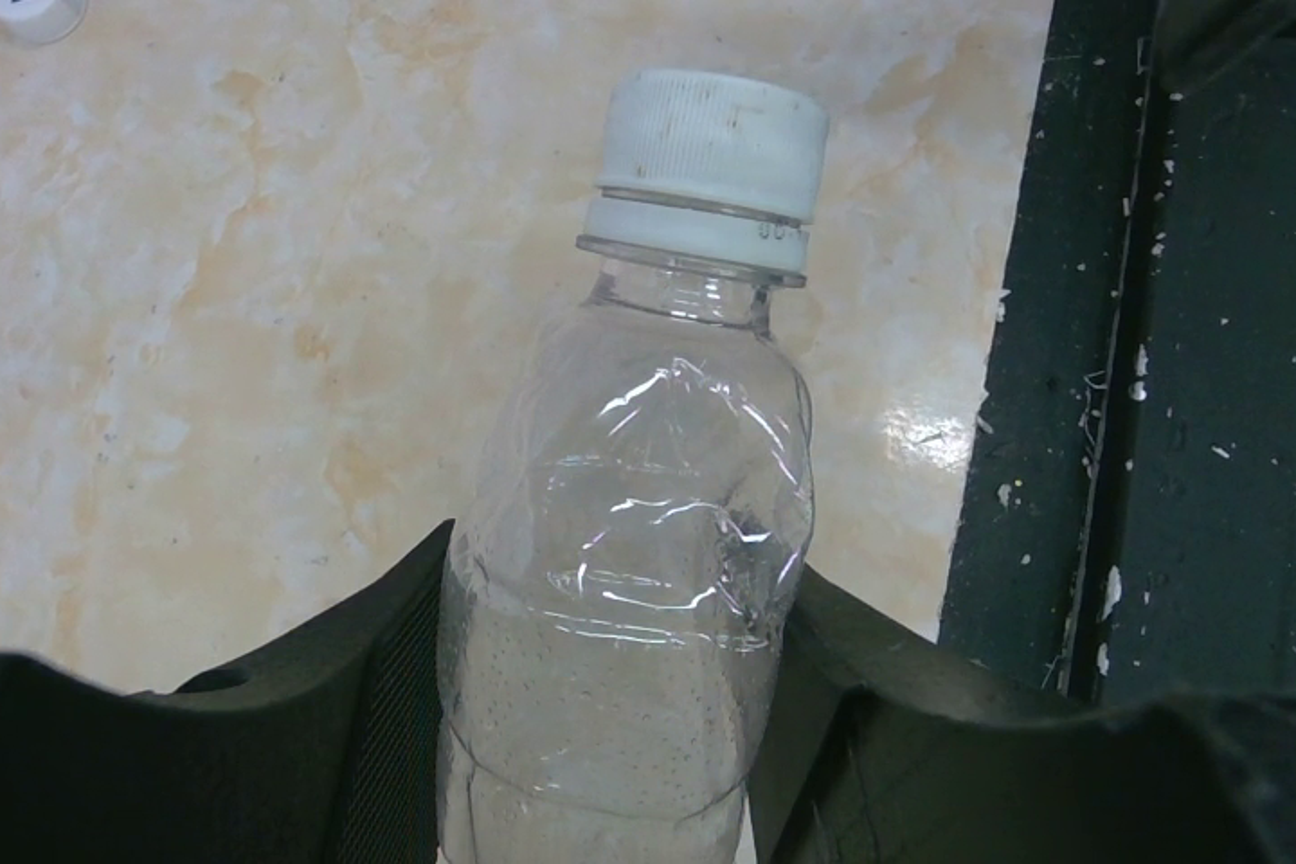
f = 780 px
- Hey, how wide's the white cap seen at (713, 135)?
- My estimate is 2.8 centimetres.
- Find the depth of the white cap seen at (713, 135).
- Roughly 9.2 centimetres.
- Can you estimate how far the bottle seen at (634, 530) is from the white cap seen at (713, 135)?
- Somewhere around 4.8 centimetres.
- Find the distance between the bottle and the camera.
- About 9.2 centimetres from the camera.
